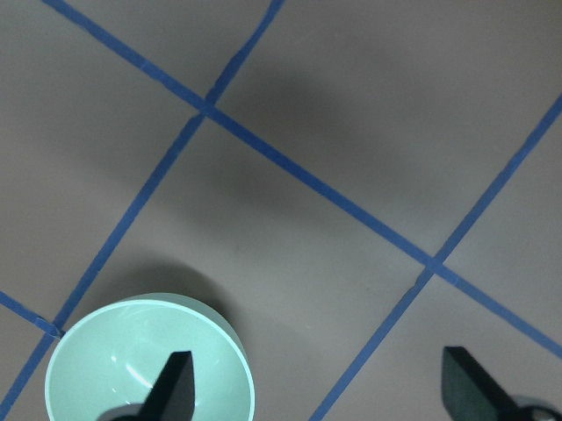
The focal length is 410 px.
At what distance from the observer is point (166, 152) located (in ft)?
1.09

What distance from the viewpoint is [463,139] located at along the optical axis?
1.092 ft

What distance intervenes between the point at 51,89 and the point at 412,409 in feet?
1.34

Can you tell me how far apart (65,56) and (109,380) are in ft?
0.86

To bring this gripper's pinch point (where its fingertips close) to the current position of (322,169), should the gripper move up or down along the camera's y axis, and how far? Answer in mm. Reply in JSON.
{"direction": "up", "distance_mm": 92}

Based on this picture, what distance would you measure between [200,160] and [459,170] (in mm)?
213

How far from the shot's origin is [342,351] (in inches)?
13.98

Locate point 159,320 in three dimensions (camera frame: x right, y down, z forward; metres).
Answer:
(-0.104, 0.091, 0.341)

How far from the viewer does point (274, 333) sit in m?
0.35

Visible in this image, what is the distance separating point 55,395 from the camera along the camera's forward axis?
285 millimetres

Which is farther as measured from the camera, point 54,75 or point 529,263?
point 529,263

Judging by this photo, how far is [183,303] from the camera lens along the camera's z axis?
29.7cm

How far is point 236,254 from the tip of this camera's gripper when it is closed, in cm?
19.2

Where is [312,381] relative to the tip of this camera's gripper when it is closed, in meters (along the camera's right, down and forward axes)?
(0.013, 0.092, 0.198)

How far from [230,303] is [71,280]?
0.14 metres

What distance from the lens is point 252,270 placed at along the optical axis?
345 mm

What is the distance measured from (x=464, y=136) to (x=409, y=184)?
2.31 inches

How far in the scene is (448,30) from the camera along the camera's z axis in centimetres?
32.2

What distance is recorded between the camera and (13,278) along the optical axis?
0.34m

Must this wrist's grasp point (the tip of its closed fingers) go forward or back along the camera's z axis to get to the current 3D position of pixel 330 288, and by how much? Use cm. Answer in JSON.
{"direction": "forward", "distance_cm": 18.7}

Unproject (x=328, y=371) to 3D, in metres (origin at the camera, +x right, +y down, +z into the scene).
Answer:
(0.040, 0.140, 0.358)

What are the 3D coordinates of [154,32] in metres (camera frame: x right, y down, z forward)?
(-0.101, -0.141, 0.319)

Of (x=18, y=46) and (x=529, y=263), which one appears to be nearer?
(x=18, y=46)

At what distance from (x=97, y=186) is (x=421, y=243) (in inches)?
10.77
